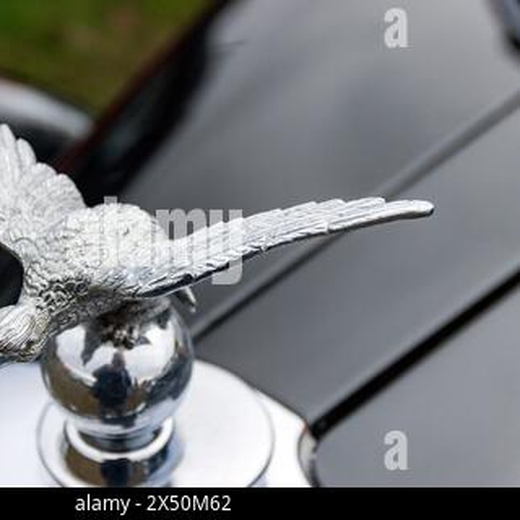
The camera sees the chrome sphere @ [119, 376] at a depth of 54.8 centimeters.
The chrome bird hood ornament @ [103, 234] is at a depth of 51.5 centimeters.
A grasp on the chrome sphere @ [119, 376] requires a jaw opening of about 4.4 centimeters.
